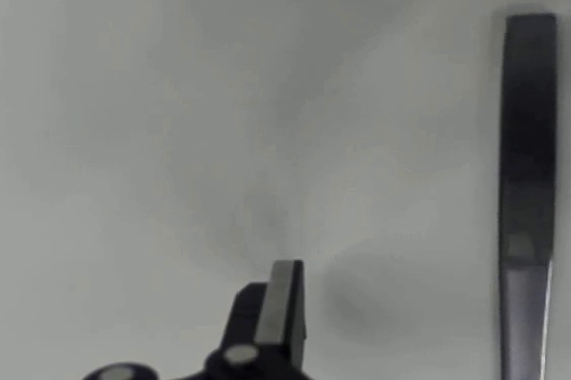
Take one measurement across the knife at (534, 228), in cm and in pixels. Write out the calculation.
Real size ≈ 1.2 cm
Opposite edges: (498, 228), (554, 229)
Size in the image = √((554 - 498)² + (229 - 228)²) = 56 px
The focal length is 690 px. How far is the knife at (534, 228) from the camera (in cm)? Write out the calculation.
Distance from the camera = focal length × real size / size in the image = 690 × 1.2 / 56 = 14.8 cm
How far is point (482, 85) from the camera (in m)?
0.14
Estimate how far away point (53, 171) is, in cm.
16.8
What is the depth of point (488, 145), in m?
0.15
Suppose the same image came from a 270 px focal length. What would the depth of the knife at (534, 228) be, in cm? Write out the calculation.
Distance from the camera = focal length × real size / size in the image = 270 × 1.2 / 56 = 5.8 cm
